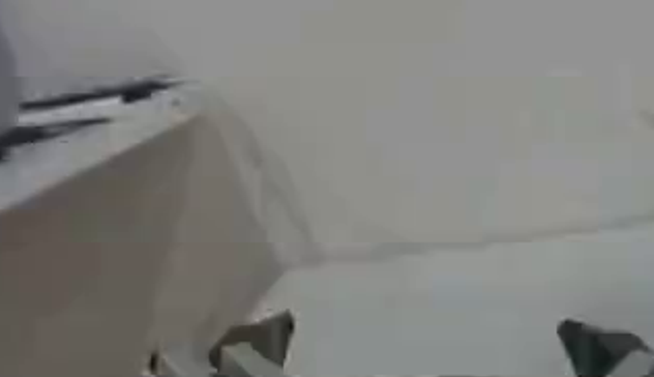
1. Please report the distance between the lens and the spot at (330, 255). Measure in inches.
About 30.1 in.
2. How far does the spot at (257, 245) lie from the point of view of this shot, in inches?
About 31.1 in.
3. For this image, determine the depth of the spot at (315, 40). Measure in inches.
About 28.2 in.
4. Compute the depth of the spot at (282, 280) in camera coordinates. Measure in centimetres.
About 75.8 cm.
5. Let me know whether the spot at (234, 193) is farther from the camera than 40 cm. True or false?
True.
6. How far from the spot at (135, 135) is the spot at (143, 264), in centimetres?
About 24.7 cm.
